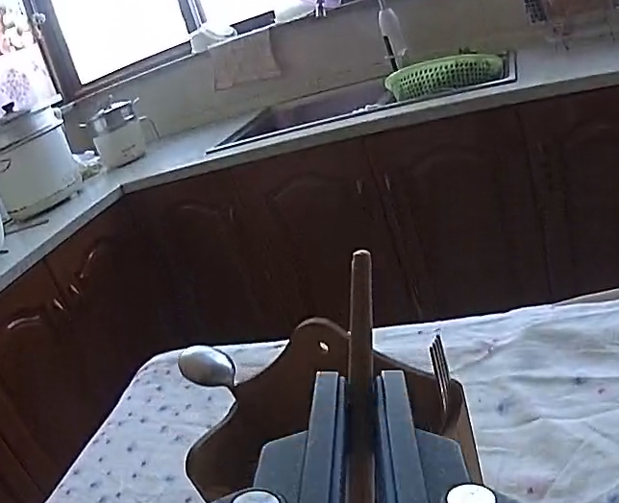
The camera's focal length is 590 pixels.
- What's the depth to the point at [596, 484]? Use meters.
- It's about 0.35 metres away.
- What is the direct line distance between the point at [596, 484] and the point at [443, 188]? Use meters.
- About 1.02 metres, straight-line.
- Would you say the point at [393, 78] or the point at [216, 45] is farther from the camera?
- The point at [216, 45], I'd say.
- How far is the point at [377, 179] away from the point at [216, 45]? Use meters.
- It comes to 0.88 metres.
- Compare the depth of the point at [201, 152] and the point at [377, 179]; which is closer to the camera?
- The point at [377, 179] is nearer the lens.
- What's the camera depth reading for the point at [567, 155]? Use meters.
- It's about 1.18 metres away.
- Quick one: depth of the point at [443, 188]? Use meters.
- Depth: 1.31 metres.
